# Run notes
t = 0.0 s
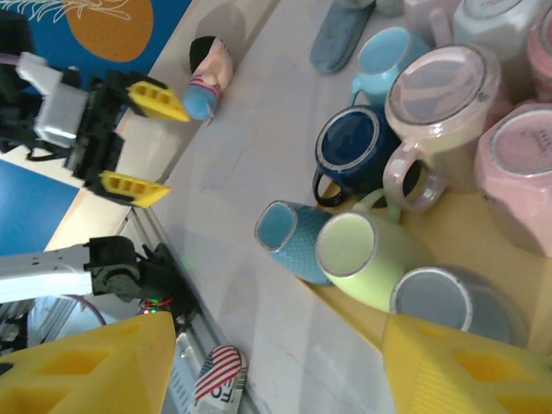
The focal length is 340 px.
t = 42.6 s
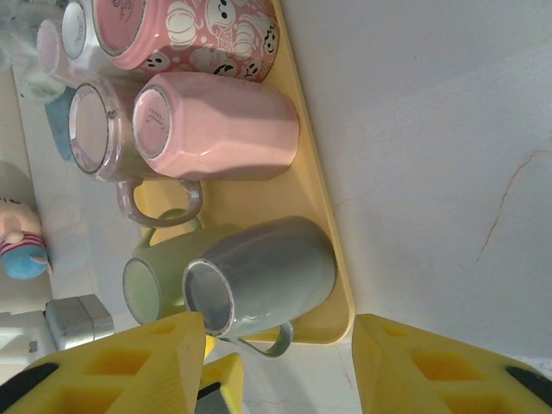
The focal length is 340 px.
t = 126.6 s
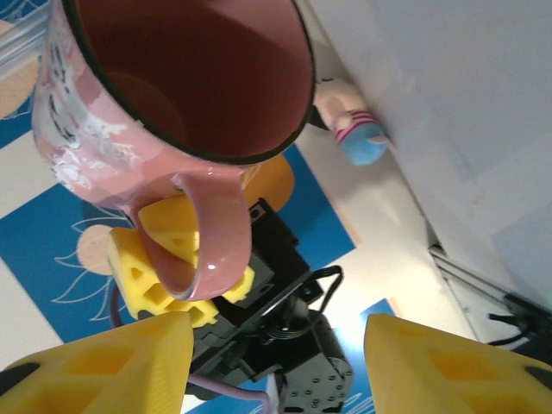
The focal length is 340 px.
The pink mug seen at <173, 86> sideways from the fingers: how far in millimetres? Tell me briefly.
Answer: Just about 61 mm to the left.
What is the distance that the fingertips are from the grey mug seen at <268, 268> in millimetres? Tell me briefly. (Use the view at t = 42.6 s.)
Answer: 132 mm.
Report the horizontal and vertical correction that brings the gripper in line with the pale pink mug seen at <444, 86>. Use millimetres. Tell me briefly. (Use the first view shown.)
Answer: Jog 126 mm to the right and 39 mm up.
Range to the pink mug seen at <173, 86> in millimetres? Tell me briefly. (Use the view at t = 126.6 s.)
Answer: I'd estimate 196 mm.
